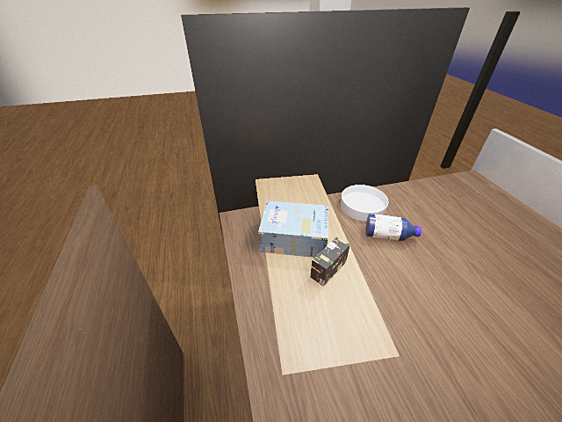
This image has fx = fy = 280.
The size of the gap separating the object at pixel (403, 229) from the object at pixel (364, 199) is 1.9 cm.
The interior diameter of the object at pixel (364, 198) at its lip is 14.7 cm.
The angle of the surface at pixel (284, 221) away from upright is 90 degrees.
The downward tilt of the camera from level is 40 degrees.
